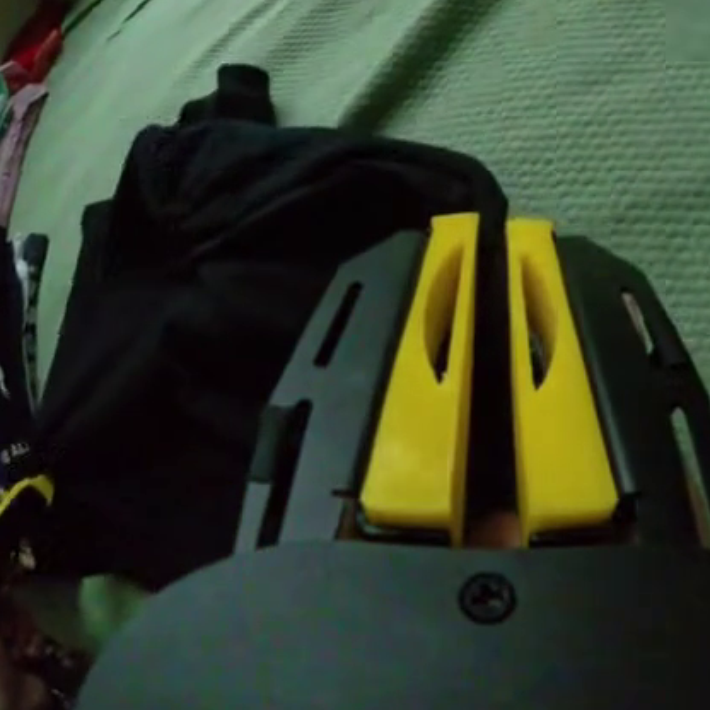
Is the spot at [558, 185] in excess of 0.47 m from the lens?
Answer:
no
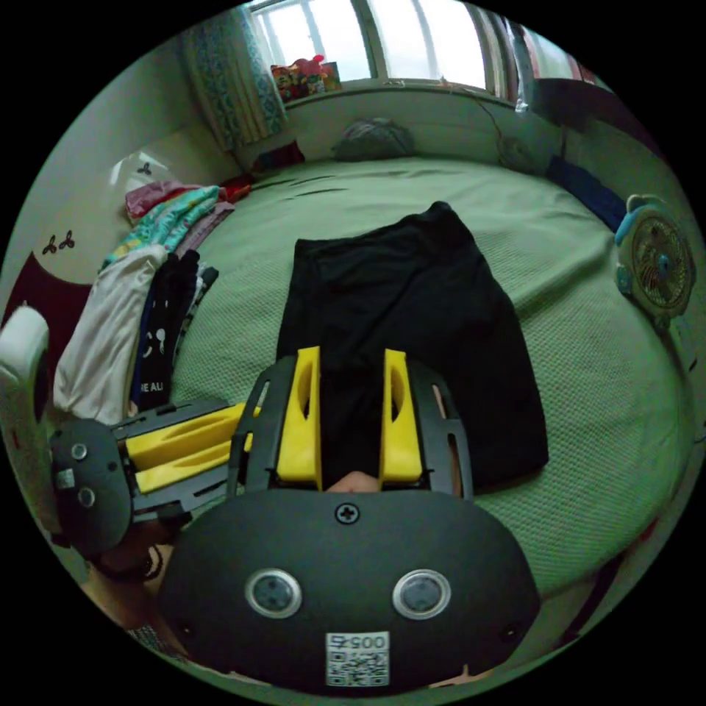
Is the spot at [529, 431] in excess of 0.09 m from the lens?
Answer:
yes
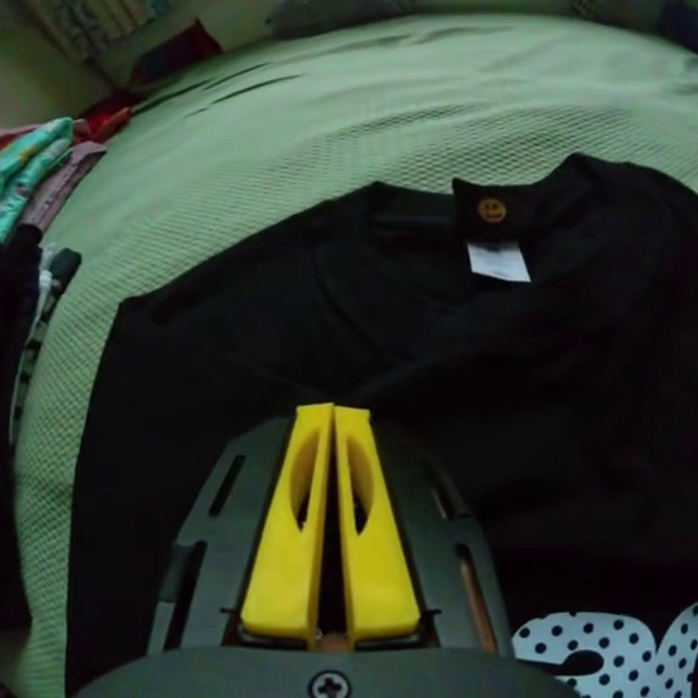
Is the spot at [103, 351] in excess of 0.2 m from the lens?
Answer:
yes
